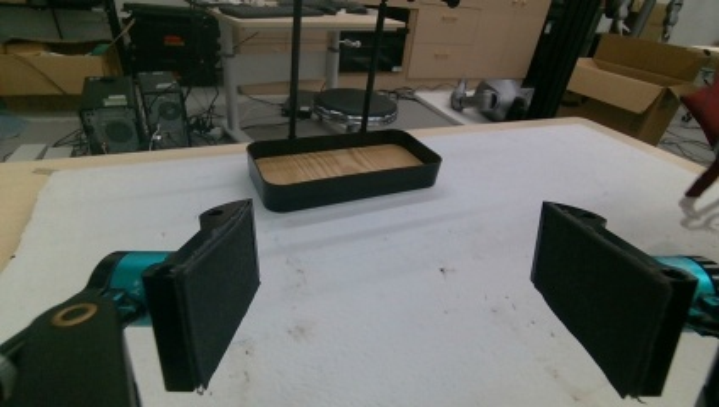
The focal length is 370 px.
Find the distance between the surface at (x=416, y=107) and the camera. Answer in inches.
around 107.3 in
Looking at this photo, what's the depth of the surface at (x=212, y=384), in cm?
around 20.5 cm
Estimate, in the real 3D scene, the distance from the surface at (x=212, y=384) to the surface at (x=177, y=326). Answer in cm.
around 16.9 cm
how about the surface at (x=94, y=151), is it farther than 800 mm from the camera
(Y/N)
Y
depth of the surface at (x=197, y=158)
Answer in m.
around 0.422 m
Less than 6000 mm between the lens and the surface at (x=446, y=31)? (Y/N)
Y
